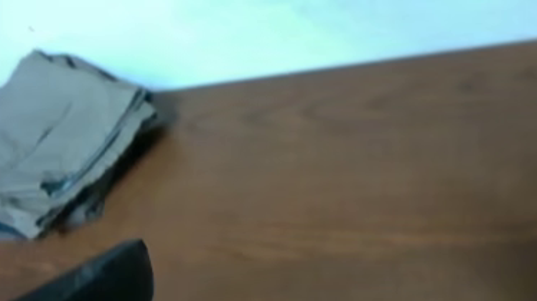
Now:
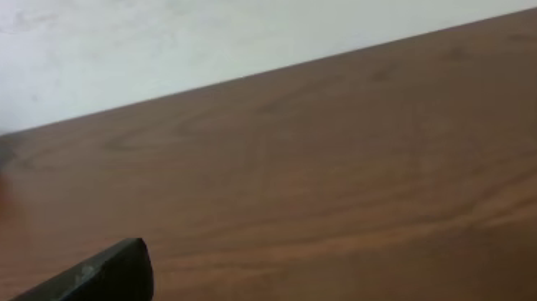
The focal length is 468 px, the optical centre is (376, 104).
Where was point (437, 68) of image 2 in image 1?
[514, 85]
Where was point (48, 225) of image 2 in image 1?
[229, 187]
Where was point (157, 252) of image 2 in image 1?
[315, 224]
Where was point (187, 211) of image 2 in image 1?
[329, 192]
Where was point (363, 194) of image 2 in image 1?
[457, 201]
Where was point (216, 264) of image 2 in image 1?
[358, 240]
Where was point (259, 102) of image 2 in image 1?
[368, 95]
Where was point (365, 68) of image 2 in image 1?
[454, 73]
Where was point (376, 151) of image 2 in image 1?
[466, 163]
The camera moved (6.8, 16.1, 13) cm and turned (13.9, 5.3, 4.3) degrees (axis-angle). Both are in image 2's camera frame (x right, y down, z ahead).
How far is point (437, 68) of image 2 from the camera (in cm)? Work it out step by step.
Match in image 1: (514, 85)
Lens distortion: small
Without the rotation = (514, 85) rotated by (-13.9, -5.3, -4.3) degrees = (472, 190)
Shift in y = 190 − 68 = 122 px
Pixels from centre = 190 − 104 = 86 px
Depth = (focal length × move down − pixels from centre × move ahead) / shift = (468 × 16.1 − 86 × 13) / 122 = (7534.8 − 1118) / 122 = 6416.8 / 122 = 52.6 cm
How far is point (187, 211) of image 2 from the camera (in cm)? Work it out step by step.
Match in image 1: (329, 192)
Lens distortion: small
Without the rotation = (329, 192) rotated by (-13.9, -5.3, -4.3) degrees = (291, 325)
Shift in y = 325 − 211 = 114 px
Pixels from centre = 325 − 104 = 221 px
Depth = (focal length × move down − pixels from centre × move ahead) / shift = (468 × 16.1 − 221 × 13) / 114 = (7534.8 − 2873) / 114 = 4661.8 / 114 = 40.9 cm
